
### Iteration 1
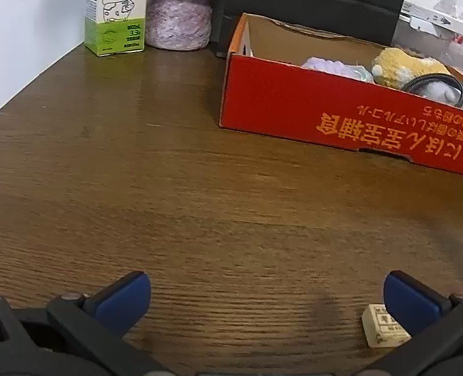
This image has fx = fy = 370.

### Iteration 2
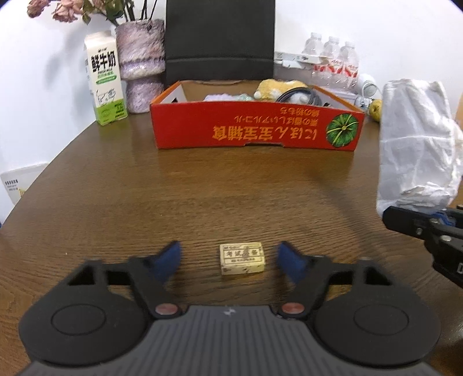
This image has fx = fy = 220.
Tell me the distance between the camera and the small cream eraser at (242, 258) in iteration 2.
14.6 cm.
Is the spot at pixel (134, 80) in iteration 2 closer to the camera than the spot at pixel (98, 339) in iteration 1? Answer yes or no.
No.
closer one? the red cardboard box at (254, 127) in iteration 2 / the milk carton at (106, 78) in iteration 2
The red cardboard box.
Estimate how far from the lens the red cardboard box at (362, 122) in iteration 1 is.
30.7 cm.
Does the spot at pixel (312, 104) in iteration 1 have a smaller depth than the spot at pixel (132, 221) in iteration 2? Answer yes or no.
No.
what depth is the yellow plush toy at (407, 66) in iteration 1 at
37.1 cm.
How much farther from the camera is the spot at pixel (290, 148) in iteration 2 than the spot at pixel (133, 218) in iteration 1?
9.2 cm.
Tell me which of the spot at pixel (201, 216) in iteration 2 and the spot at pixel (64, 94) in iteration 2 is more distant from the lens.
The spot at pixel (64, 94) in iteration 2.
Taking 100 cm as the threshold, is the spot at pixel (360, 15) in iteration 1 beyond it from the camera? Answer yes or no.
No.
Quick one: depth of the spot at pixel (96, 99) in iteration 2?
38.5 cm.
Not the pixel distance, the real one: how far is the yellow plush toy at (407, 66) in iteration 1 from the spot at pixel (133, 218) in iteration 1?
34.2 cm.
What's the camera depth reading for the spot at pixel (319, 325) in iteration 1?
17.5 cm.
